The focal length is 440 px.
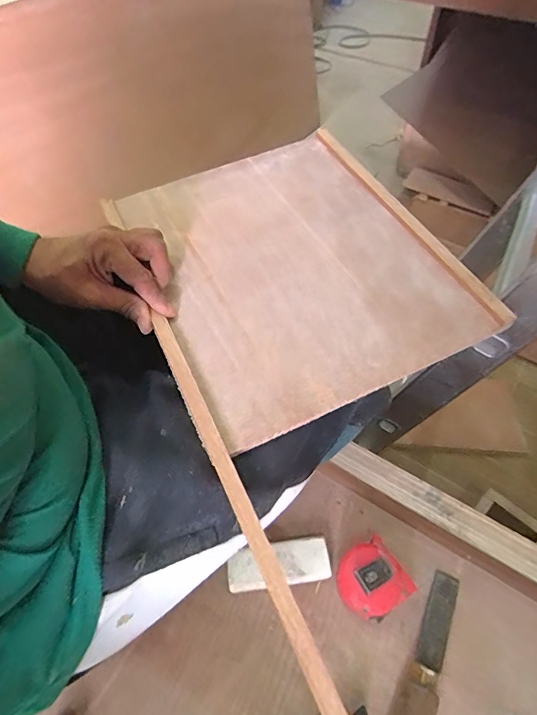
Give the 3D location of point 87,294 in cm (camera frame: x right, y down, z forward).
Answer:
(-17.7, -6.2, 43.0)

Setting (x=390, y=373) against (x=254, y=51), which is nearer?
(x=390, y=373)

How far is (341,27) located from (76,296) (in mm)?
2623

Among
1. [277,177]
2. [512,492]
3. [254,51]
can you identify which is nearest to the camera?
[277,177]

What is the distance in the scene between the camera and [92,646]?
1.083 feet

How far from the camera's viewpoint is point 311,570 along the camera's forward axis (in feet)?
1.465

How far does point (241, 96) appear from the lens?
53.10 inches

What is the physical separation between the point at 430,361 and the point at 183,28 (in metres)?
1.337

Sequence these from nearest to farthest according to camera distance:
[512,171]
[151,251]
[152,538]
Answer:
1. [152,538]
2. [151,251]
3. [512,171]

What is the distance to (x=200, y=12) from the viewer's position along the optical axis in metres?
1.296

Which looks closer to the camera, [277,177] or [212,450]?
[212,450]

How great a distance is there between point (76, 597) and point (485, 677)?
36.9 centimetres

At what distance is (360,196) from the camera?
54.2 cm

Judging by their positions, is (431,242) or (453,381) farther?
(453,381)

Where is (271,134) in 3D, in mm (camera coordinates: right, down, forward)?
(8, -693, 1363)

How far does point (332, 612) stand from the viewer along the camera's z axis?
1.441ft

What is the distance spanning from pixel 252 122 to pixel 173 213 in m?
0.982

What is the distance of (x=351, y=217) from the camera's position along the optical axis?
52.2 centimetres

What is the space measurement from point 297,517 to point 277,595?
17.5 centimetres

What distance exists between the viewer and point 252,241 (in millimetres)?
505

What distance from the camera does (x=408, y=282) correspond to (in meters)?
0.466

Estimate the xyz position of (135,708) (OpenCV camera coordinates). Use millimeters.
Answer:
(-118, 313, 391)

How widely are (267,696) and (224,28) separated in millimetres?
1617
